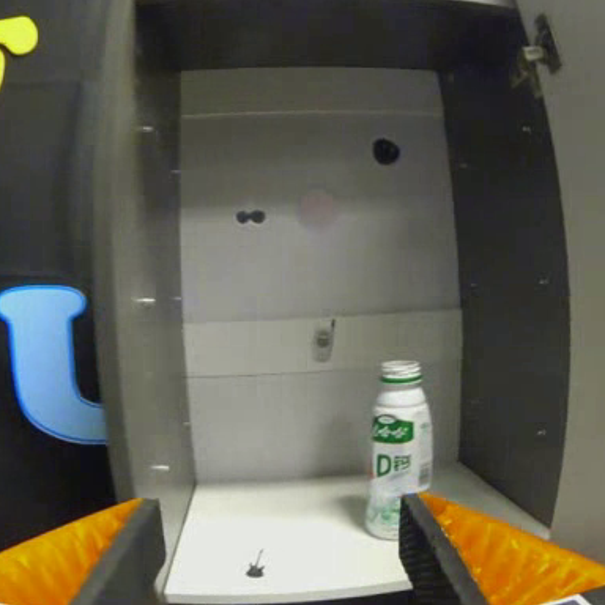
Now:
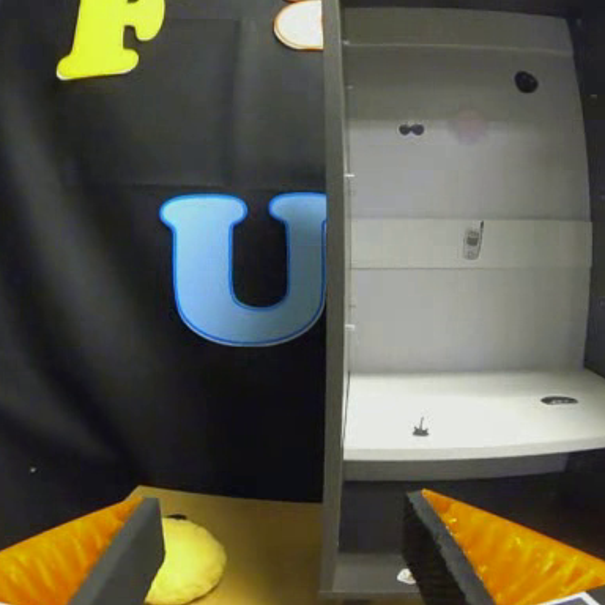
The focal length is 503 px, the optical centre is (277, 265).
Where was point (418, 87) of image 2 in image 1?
[261, 163]
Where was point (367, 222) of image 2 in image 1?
[203, 325]
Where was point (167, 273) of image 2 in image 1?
[6, 368]
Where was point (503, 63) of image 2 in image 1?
[361, 130]
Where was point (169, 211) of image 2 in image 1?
[4, 303]
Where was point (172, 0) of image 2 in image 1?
[12, 61]
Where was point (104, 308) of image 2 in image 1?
out of view
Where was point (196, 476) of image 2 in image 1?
hidden
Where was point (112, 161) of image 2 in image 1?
out of view
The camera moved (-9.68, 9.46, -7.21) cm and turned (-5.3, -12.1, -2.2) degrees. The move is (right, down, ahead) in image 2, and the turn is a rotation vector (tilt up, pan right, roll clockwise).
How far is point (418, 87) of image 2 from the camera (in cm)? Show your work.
Match in image 1: (261, 163)
Lens distortion: too large to triangulate
Depth by eye ≈ 70.3 cm
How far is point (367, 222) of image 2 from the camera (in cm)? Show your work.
Match in image 1: (203, 325)
Lens distortion: too large to triangulate
Depth by eye ≈ 71.1 cm
